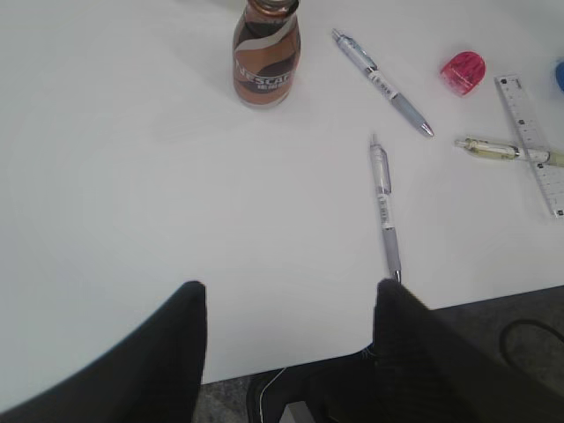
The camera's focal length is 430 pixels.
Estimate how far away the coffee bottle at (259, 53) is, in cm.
34.7
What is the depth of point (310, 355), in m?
0.383
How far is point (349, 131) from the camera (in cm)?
43.3
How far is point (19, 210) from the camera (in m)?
0.382
